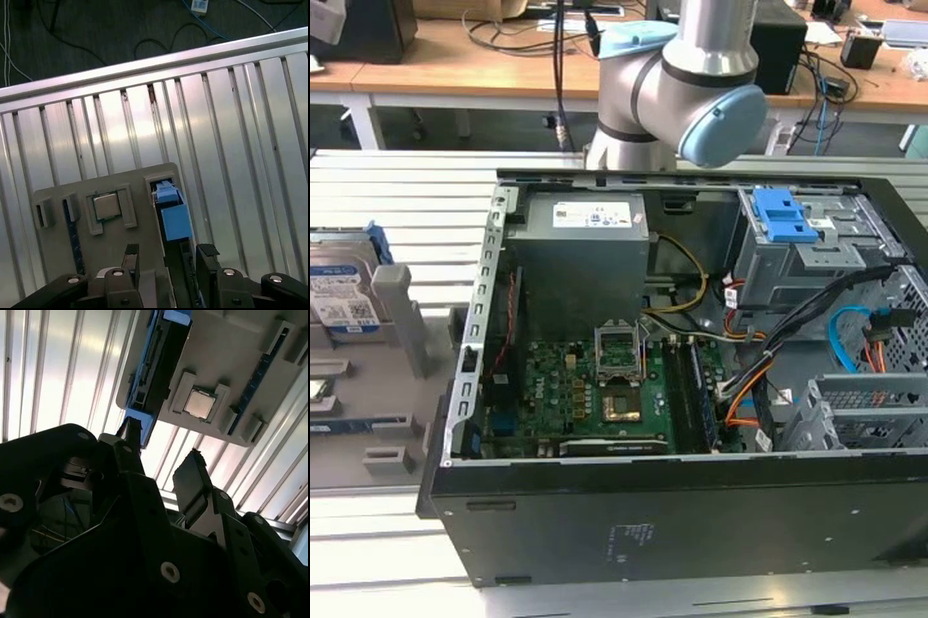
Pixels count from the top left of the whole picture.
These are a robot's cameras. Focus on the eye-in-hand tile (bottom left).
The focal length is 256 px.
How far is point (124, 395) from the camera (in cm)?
33.9
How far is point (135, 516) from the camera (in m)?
0.076
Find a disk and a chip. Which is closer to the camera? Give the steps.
Disk: pixel (156, 368), depth ≈ 17.9 cm
Chip: pixel (201, 403), depth ≈ 33.3 cm
Compare the depths: 17.9 < 33.3
Closer: disk
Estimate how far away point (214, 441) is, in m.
0.381
